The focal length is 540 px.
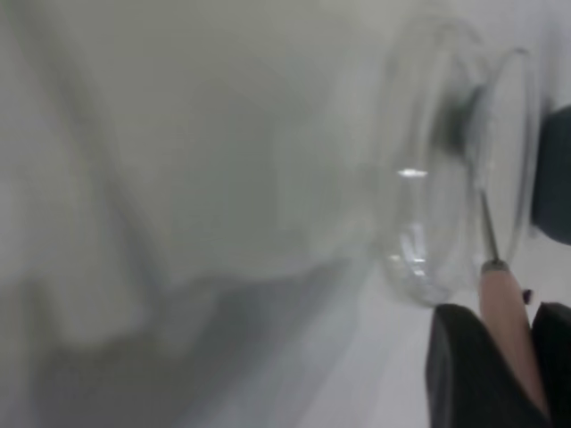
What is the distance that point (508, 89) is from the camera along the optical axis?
26.7cm

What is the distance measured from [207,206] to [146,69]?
2.7 cm

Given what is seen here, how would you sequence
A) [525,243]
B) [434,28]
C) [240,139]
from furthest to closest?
[525,243]
[434,28]
[240,139]

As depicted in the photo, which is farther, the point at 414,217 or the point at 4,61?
the point at 414,217

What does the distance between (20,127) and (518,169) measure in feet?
0.942

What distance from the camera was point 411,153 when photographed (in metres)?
0.179

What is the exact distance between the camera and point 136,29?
0.272ft

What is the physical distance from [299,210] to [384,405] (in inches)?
3.64

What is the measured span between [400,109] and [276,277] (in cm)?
7.5

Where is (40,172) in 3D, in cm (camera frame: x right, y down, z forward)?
(-3.4, -0.6, 7.4)

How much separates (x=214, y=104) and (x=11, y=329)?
49 mm

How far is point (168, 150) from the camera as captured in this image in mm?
91

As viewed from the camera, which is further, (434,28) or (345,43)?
(434,28)

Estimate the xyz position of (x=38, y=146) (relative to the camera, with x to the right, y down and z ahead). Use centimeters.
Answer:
(-3.3, -1.0, 7.3)

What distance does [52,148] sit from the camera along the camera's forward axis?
0.244 feet

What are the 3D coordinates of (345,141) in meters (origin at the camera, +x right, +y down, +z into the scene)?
(0.014, -0.020, 0.139)

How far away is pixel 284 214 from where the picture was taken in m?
0.121

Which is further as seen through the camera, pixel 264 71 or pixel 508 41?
pixel 508 41

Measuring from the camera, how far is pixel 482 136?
24.2 centimetres

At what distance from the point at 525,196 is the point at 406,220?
0.177 metres

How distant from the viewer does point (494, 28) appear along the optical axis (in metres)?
0.236

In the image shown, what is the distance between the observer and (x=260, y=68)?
0.107 meters

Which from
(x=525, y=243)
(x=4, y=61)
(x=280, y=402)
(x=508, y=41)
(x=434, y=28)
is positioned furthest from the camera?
(x=525, y=243)
